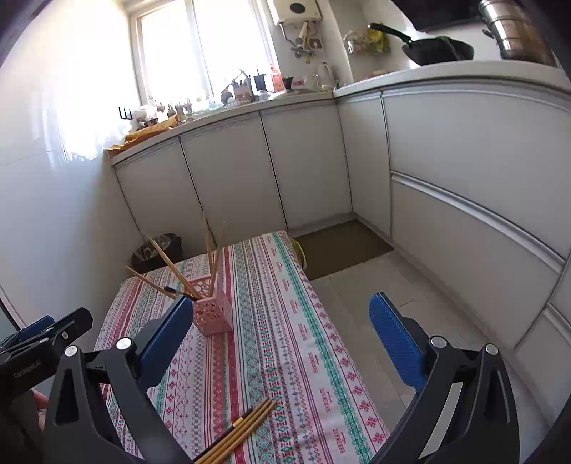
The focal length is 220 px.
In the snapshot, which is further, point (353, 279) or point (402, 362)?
point (353, 279)

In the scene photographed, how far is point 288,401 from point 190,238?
3.345 feet

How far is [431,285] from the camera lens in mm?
722

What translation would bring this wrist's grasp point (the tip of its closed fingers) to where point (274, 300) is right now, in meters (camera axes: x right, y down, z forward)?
(-0.017, 0.101, 0.331)

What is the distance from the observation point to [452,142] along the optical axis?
16.51 inches

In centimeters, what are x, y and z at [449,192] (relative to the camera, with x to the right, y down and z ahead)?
(49.2, -12.9, 50.2)

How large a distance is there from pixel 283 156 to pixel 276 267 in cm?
67.4

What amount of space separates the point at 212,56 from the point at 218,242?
56.70 inches

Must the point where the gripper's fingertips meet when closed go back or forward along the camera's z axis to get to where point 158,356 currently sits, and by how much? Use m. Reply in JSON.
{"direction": "back", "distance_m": 0.060}

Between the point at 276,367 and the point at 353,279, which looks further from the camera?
the point at 353,279

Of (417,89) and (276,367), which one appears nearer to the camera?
(276,367)

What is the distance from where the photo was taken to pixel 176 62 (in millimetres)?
1167

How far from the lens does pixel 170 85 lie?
4.063 feet

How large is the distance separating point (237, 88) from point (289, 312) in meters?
1.495

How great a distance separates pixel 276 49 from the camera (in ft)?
3.867

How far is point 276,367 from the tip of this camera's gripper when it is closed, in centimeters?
25.2

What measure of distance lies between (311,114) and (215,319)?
3.268ft

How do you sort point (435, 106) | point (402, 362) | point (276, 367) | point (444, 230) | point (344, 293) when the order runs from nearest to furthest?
point (402, 362) < point (276, 367) < point (435, 106) < point (444, 230) < point (344, 293)

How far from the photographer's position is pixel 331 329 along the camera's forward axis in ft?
1.193

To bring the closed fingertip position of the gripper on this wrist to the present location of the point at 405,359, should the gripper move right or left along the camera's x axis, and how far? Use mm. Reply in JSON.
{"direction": "right", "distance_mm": 49}

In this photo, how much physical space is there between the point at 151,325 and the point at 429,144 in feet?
2.412

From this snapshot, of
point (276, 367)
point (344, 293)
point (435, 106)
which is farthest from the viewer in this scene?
point (344, 293)

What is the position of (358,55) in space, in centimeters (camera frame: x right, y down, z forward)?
(50.1, -118.6, 101.2)

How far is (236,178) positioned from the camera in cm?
103.7

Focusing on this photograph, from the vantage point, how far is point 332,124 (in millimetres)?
1003

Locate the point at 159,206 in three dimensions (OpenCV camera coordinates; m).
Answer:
(-0.630, -0.156, 1.000)

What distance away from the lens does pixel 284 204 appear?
1.150 meters
